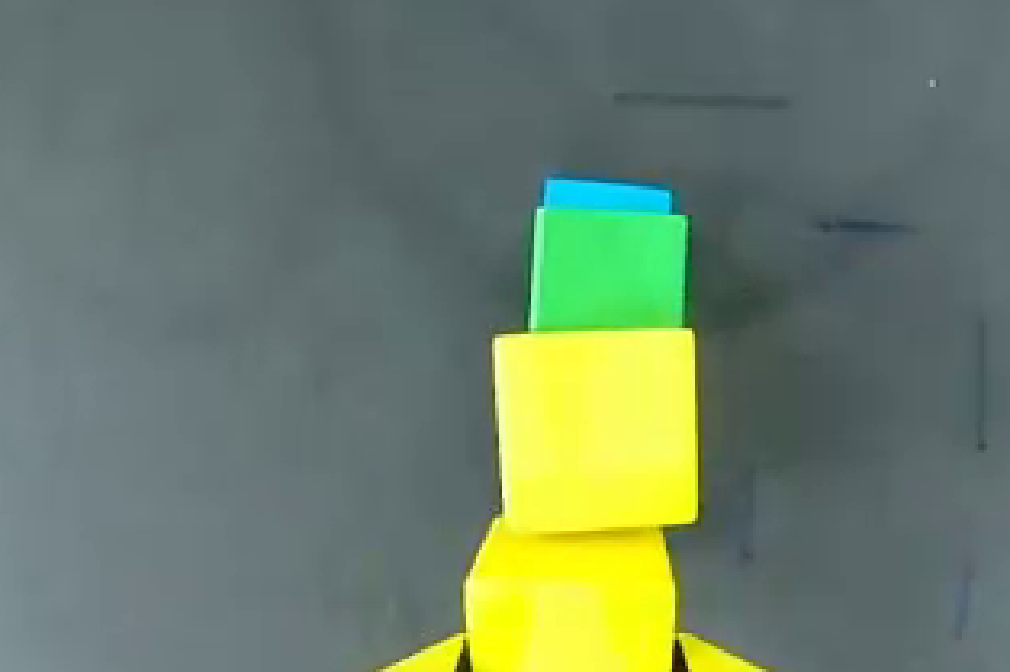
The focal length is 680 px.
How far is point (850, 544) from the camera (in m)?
0.20
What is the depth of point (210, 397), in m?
0.18
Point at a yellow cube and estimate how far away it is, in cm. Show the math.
Pixel: (593, 403)
Edge pixels: (592, 333), (601, 529)
Size in pixels = sqrt((601 - 592)^2 + (529 - 333)^2) = 196 px
Physical size: about 2.9 cm
Depth = focal length * physical size / size in pixels = 680 * 2.9 / 196 = 10.1 cm
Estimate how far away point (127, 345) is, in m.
0.18
